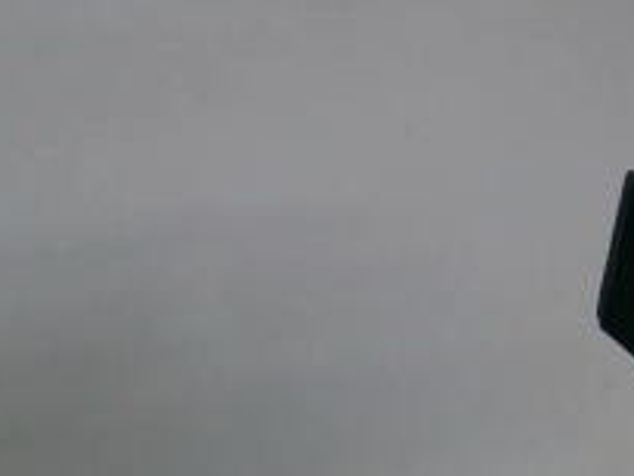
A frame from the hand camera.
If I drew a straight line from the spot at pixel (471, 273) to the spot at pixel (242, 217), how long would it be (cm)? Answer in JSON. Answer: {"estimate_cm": 8.0}
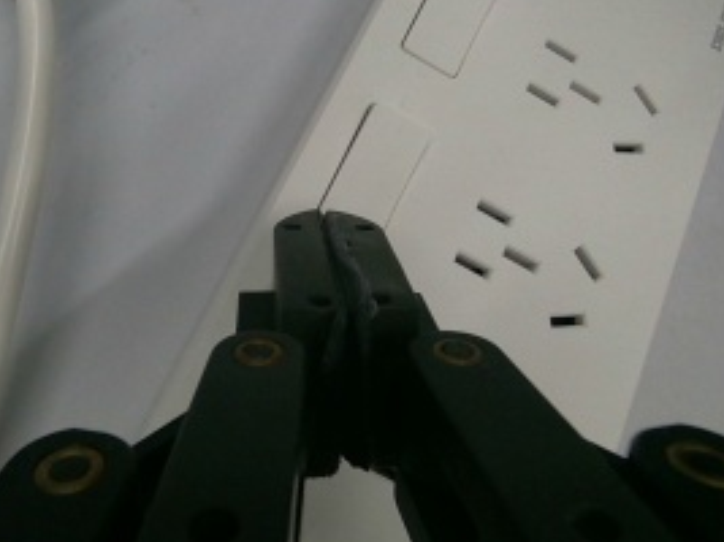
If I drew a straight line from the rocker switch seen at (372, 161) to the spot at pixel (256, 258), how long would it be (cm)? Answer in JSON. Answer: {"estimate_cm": 3.7}
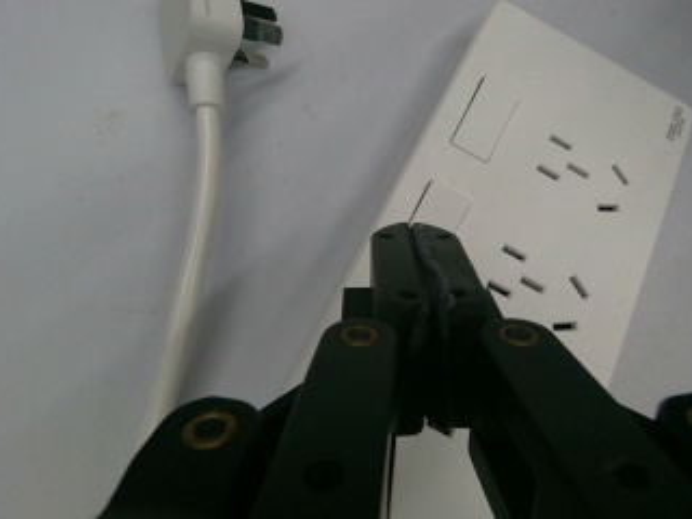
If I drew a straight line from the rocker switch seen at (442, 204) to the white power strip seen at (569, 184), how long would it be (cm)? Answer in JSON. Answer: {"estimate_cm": 4.6}
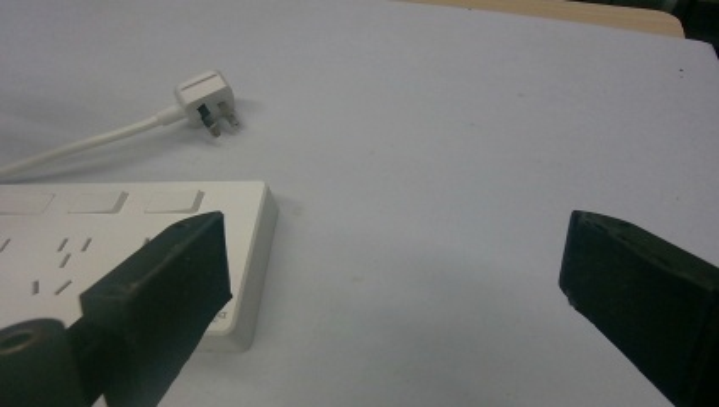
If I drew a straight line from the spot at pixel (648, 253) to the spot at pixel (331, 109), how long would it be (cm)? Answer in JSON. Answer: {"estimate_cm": 23.7}
